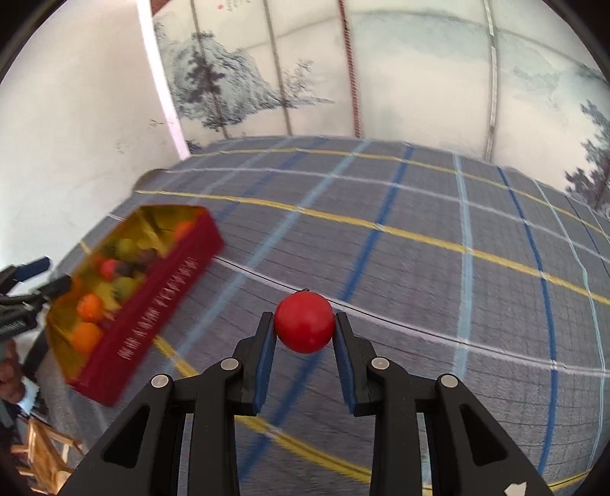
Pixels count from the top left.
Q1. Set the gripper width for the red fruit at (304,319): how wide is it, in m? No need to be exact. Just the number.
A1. 0.03

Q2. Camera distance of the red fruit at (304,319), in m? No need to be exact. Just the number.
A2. 0.11

